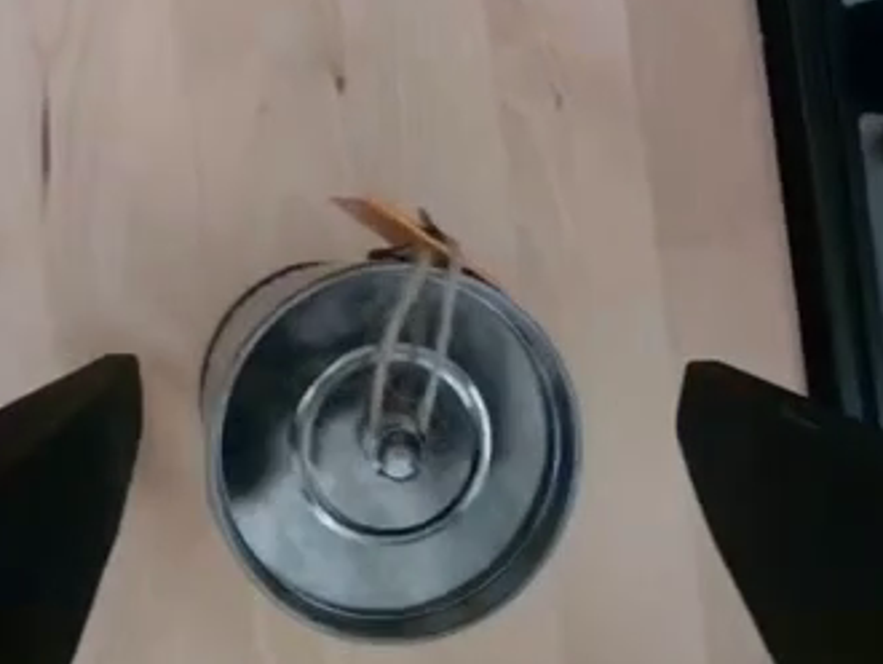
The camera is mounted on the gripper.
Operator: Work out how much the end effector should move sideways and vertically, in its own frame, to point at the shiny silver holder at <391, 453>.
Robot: 0.3cm right, then 4.4cm down
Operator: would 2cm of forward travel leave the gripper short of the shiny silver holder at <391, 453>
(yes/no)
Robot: Yes
